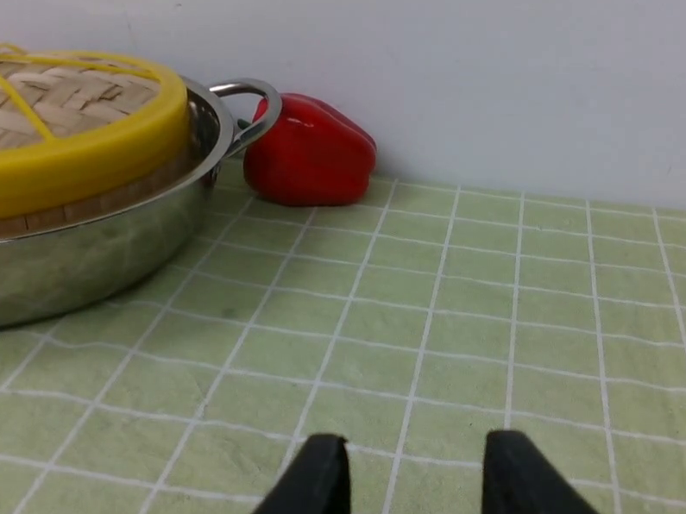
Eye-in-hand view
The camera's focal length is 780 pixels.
Could you estimate how far the surface at (176, 263) is from the camera?
Answer:
489 millimeters
camera to the surface at (612, 294) distance pls
Answer:
465 millimeters
When you look at this photo, can you tell me which of the two, the surface at (517, 481) or the surface at (134, 65), is positioned farther away from the camera that took it?
Answer:
The surface at (134, 65)
